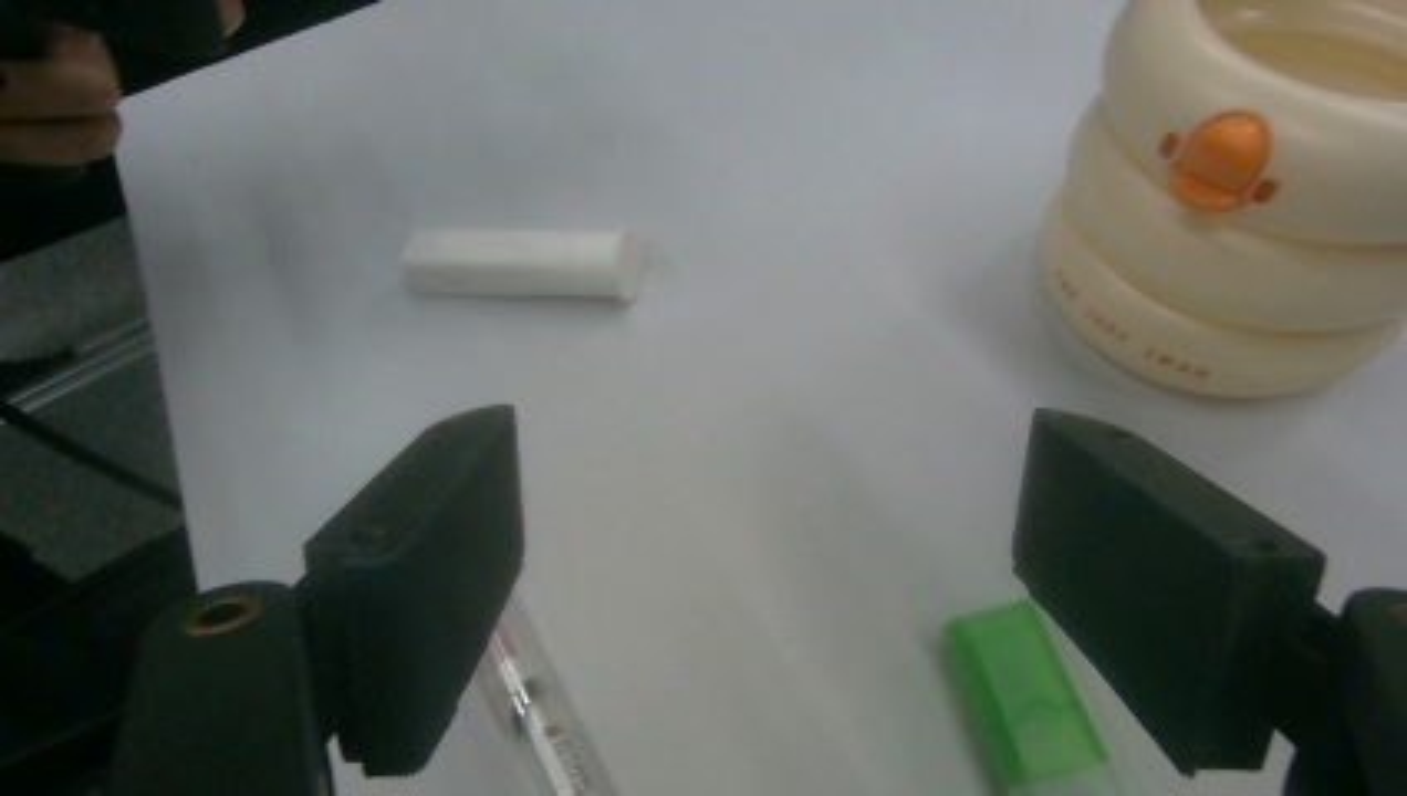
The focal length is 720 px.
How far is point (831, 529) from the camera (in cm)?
21.6
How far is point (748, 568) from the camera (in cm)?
21.3
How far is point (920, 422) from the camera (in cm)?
23.1
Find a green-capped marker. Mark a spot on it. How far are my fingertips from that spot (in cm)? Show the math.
Where the fingertips would meet: pixel (759, 440), depth ≈ 11.2 cm
Green-capped marker: pixel (1020, 694), depth ≈ 17.2 cm
Forward = object depth - fingertip depth = 17.2 - 11.2 = 6.0 cm
Right of the fingertips ≈ 6.8 cm
Down from the fingertips ≈ 6.5 cm
Distance = sqrt(forward^2 + right^2 + down^2) = sqrt(6.0^2 + 6.8^2 + 6.5^2) = 11.2 cm
